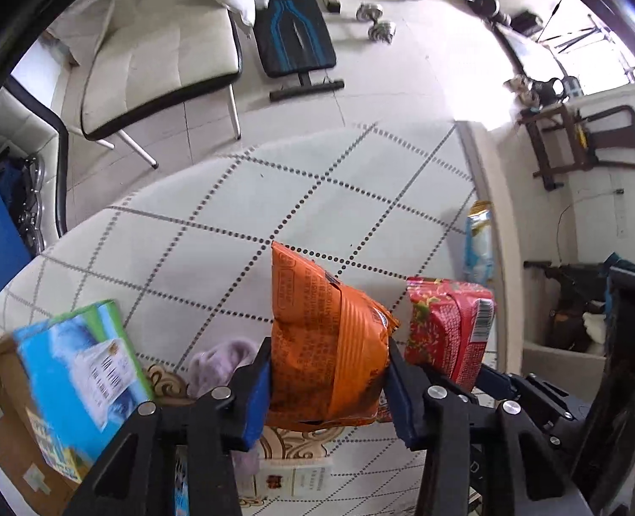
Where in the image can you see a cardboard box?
(11, 431)

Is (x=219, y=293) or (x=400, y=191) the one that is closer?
(x=219, y=293)

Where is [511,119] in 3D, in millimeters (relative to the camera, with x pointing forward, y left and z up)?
(1123, -1208, 914)

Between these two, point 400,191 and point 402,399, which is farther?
point 400,191

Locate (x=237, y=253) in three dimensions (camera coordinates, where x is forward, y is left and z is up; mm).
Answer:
(180, 58, 4)

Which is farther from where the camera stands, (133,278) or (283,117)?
(283,117)

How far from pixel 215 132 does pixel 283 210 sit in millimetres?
866

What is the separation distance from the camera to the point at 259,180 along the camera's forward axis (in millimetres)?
180

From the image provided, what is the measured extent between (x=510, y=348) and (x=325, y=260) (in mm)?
267

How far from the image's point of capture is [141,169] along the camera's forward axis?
0.792 meters

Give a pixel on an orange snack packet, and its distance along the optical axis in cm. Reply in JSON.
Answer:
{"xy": [325, 334], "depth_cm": 9.5}

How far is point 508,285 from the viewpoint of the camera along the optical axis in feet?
0.775

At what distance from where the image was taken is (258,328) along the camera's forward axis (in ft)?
0.611

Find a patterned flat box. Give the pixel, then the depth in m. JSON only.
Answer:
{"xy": [295, 461], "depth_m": 0.196}

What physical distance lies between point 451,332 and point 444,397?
6.6 cm

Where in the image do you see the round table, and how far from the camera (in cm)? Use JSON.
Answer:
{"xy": [282, 198], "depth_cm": 18.4}

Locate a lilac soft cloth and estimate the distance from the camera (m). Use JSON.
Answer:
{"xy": [223, 359], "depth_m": 0.154}

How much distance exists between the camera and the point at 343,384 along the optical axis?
91mm

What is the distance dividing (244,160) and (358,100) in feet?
3.217

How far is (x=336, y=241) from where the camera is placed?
0.194m

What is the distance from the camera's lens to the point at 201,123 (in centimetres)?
82.5

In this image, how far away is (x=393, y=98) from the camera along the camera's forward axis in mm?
957
